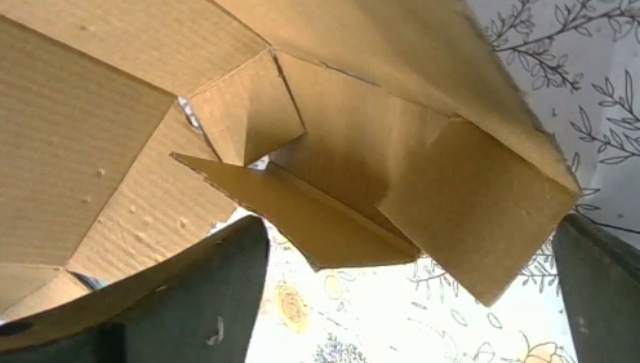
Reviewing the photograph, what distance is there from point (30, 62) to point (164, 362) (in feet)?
0.448

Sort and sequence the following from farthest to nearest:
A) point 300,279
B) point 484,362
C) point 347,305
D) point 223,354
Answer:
point 300,279
point 347,305
point 484,362
point 223,354

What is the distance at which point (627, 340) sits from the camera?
0.307 feet

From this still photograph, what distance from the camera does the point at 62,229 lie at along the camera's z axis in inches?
9.50

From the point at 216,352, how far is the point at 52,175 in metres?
0.134

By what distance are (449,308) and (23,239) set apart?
0.538 feet

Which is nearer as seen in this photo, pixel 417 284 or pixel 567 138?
pixel 567 138

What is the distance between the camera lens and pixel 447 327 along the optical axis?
194 millimetres

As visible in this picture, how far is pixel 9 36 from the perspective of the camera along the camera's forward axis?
0.614 ft

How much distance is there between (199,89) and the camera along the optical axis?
23.5 centimetres

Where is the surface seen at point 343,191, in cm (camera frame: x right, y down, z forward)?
(0.9, 0.4, 20.3)

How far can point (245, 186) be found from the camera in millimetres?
198

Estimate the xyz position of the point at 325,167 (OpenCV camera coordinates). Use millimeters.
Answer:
(3, -5, 210)

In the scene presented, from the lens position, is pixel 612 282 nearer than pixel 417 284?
Yes

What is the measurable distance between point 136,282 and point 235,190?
0.293 ft

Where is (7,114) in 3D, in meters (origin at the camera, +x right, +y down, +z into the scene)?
(-0.100, -0.022, 0.199)

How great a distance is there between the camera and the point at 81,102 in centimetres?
21.3

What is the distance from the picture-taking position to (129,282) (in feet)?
0.346

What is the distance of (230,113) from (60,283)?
0.355ft

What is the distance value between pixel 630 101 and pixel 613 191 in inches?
0.94

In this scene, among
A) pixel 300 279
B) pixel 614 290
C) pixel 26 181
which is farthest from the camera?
pixel 300 279

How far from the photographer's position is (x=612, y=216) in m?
0.134

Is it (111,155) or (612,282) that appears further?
(111,155)
